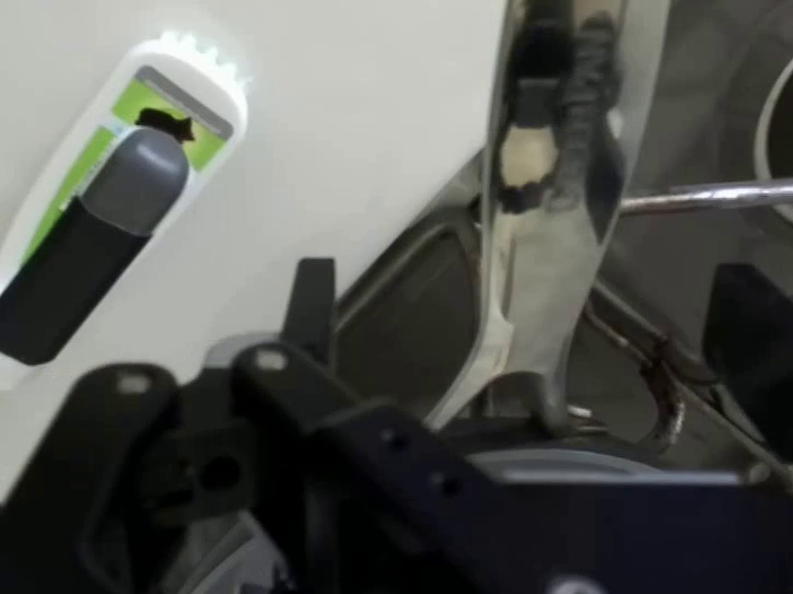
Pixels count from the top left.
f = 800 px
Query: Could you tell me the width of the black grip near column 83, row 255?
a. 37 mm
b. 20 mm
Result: b
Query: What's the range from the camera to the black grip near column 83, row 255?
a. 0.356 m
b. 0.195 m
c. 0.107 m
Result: b
